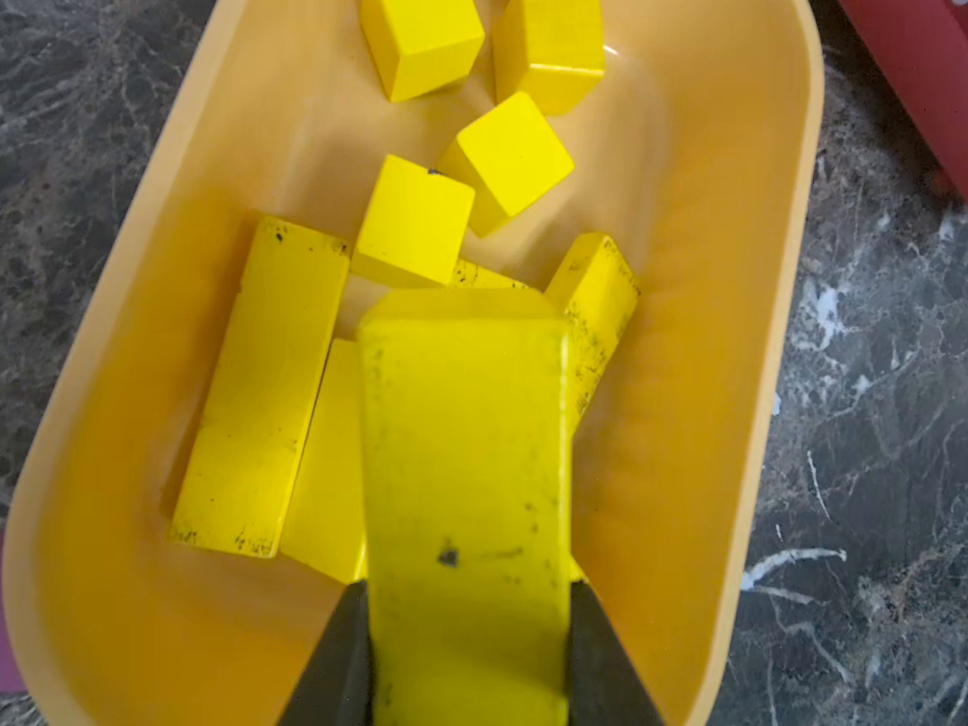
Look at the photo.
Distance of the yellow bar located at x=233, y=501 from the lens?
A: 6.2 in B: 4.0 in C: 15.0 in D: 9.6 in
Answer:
A: 6.2 in
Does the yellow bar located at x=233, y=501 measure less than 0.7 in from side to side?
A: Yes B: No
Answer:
B: No
